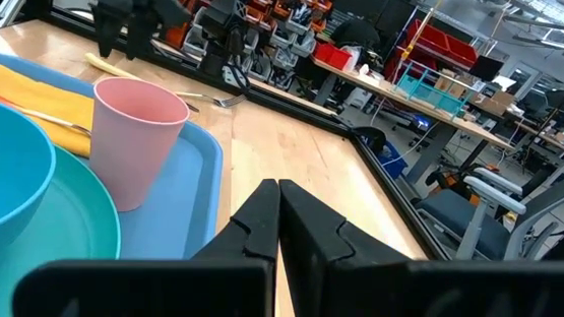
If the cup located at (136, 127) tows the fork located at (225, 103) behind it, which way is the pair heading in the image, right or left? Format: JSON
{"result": "left"}
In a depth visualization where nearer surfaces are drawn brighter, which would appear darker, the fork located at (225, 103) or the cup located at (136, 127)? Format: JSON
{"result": "the fork"}
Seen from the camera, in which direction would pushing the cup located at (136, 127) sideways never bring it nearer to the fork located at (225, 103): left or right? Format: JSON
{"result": "left"}
